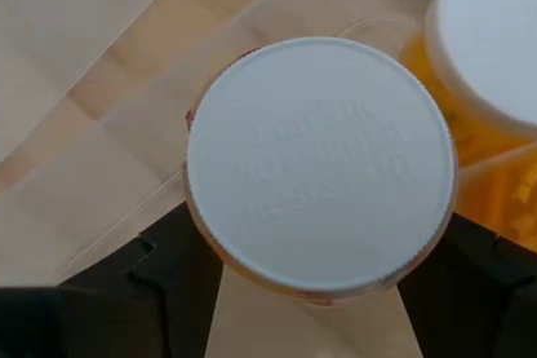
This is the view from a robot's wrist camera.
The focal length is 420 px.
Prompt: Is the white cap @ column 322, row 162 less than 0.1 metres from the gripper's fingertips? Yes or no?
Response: Yes

